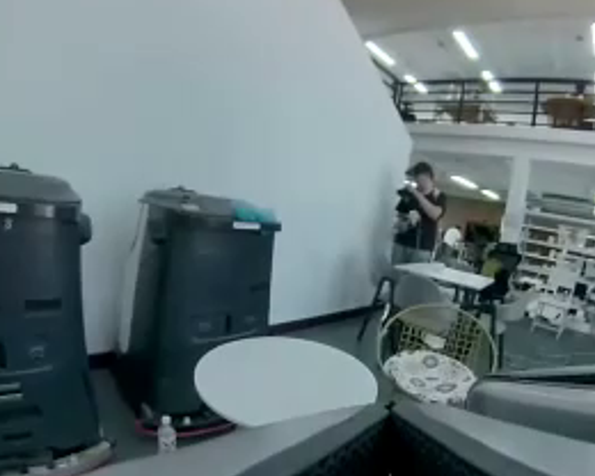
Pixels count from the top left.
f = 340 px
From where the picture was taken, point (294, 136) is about 2.56 m away.
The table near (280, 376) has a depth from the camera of 0.93 m.
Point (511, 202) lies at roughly 4.28 m from the camera.
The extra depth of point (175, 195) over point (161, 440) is 0.27 m.
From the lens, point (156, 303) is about 1.44 m away.
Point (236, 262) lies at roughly 1.53 m from the camera.
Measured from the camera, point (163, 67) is 1.86 m away.
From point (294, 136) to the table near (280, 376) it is 1.98 m.
